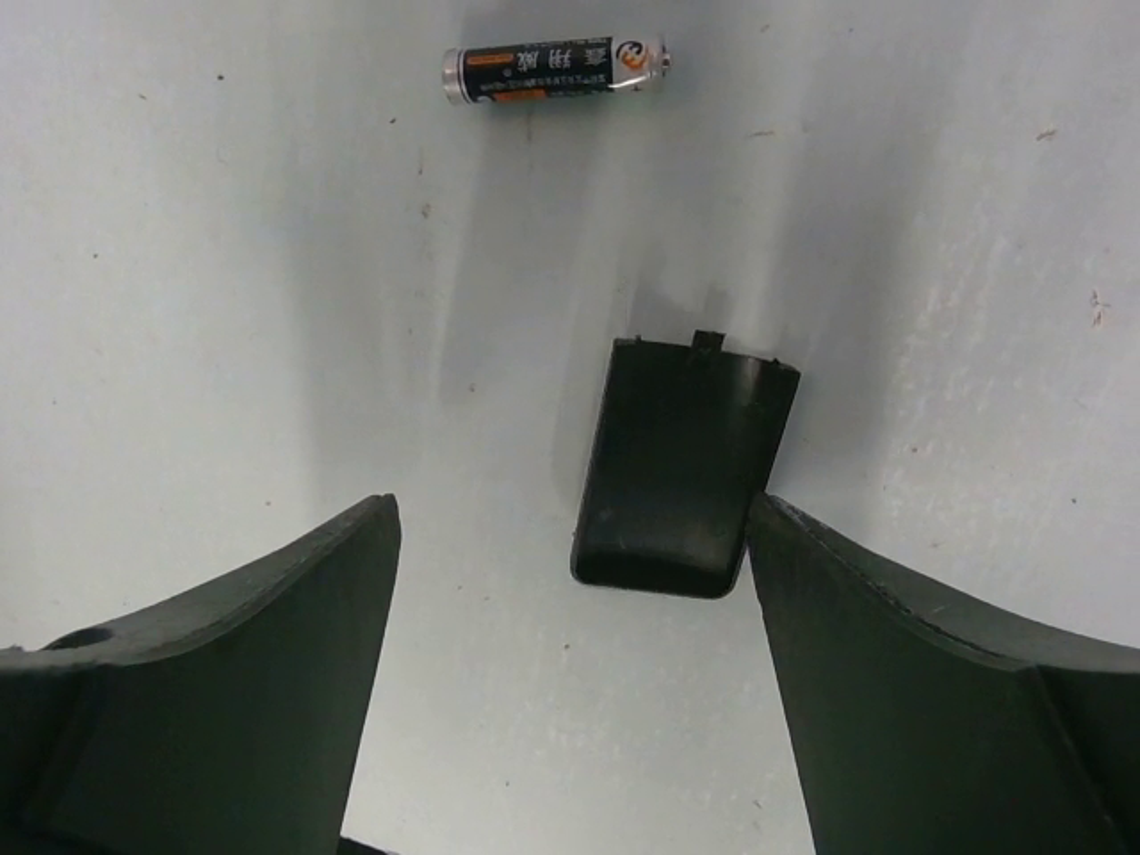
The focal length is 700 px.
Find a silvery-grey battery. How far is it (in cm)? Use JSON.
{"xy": [583, 66], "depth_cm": 12.7}
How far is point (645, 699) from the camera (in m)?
0.183
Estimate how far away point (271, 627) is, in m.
0.089
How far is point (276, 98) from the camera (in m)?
0.150
